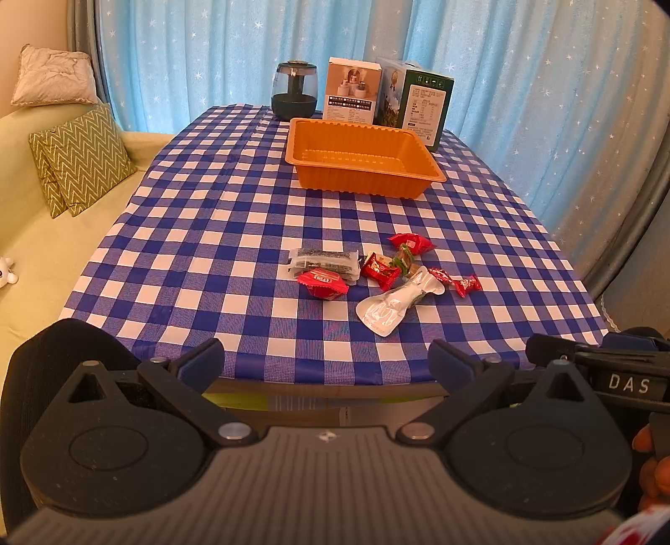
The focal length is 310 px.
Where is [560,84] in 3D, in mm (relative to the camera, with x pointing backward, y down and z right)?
(-704, -620, 803)

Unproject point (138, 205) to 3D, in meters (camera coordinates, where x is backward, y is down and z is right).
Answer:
(-0.449, -0.099, -0.314)

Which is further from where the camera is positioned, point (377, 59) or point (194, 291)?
point (377, 59)

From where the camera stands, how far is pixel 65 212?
0.921 metres

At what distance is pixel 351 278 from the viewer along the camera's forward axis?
14.60 inches

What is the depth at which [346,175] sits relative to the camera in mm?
497

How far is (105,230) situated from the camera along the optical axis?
35.17 inches

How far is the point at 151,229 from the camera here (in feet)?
1.358

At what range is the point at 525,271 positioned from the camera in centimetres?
43.7

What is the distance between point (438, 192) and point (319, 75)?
0.675 metres

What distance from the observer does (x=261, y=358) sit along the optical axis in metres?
0.286

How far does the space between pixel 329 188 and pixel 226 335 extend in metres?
0.320

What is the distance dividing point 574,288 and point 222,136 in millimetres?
805

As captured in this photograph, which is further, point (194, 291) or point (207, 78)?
point (207, 78)

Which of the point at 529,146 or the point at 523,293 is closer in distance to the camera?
the point at 523,293

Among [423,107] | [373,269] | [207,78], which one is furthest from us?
[207,78]

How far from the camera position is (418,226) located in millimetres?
493

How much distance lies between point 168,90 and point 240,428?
147.4 cm

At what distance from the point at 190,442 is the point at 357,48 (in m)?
1.173

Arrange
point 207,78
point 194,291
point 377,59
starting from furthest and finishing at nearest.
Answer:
point 207,78
point 377,59
point 194,291

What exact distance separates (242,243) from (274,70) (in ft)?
2.858

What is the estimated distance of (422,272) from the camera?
377 millimetres

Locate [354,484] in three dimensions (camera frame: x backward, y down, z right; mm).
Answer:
(-45, 39, 5)
